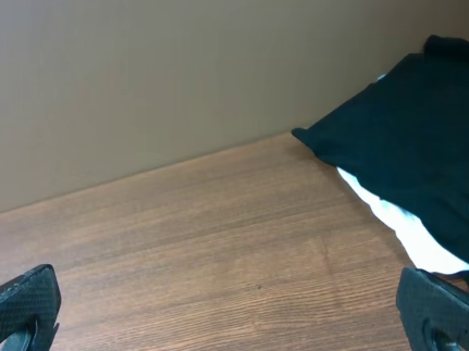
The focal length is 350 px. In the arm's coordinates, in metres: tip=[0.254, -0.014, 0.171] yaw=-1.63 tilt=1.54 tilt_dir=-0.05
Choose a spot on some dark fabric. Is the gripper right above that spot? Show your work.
Dark fabric: pixel (458, 138)
Spot straight below the gripper: below the picture
Offset right in the picture ~ 0.212 m
Offset up in the picture ~ 0.284 m
Picture right, in the arm's axes = (cos(yaw), sin(yaw)) = (cos(-1.63), sin(-1.63)) = (-0.059, -0.998)
Picture up, in the arm's axes = (-sin(yaw), cos(yaw)) = (0.998, -0.059)
Move = offset right * picture right + offset up * picture up = 0.212 * (-0.059, -0.998) + 0.284 * (0.998, -0.059) = (0.271, -0.228) m
New position = tip + move = (0.254, -0.014) + (0.271, -0.228) = (0.525, -0.242) m
Distance to move = sqrt(0.271**2 + (-0.228)**2) = 0.354 m
Lined up (within 0.02 m)? 0.354 >= 0.02, so no
